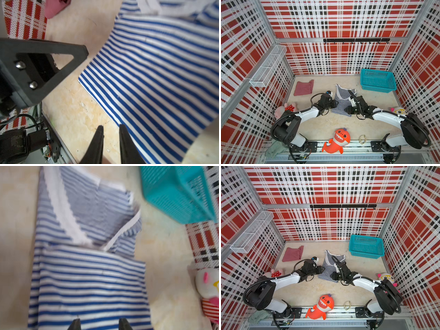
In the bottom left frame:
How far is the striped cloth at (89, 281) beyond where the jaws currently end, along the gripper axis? Around 7.6 cm to go.
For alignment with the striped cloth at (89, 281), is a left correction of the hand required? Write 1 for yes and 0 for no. 1
